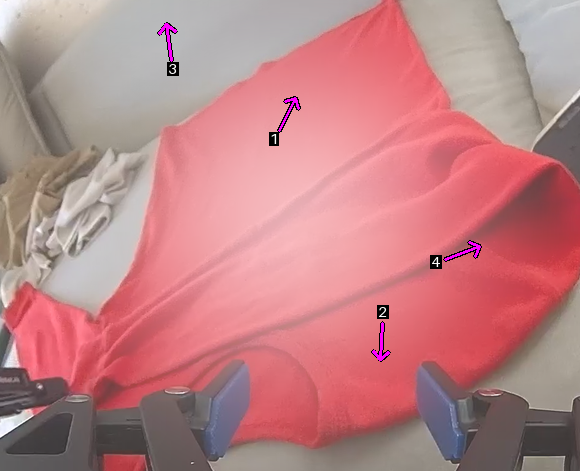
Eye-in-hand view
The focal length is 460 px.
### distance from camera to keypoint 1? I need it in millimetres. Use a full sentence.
Relative to the camera, keypoint 1 sits at a depth of 503 millimetres.

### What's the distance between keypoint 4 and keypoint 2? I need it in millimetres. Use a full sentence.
As the crow flies, keypoint 4 to keypoint 2 is 75 millimetres.

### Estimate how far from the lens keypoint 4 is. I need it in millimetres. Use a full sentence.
Keypoint 4 appears at a camera distance of 216 millimetres.

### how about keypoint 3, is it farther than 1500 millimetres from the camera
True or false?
False.

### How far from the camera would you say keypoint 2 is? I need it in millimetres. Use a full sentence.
In camera coordinates, keypoint 2 has a depth of 214 millimetres.

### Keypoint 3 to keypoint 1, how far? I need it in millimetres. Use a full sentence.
The direct distance between keypoint 3 and keypoint 1 works out to 346 millimetres.

